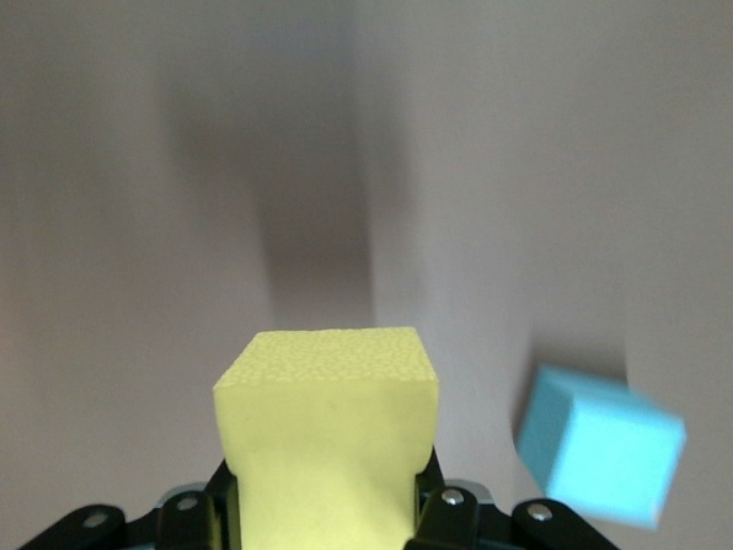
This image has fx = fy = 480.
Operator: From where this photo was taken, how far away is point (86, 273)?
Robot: Around 30.4 cm.
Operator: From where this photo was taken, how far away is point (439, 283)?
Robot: Around 30.4 cm.
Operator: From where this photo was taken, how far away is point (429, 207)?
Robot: Around 29.8 cm.
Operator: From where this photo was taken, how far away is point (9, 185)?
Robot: Around 29.8 cm.
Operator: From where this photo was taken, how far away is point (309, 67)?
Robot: Around 28.9 cm.
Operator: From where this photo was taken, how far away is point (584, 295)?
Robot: Around 30.4 cm.
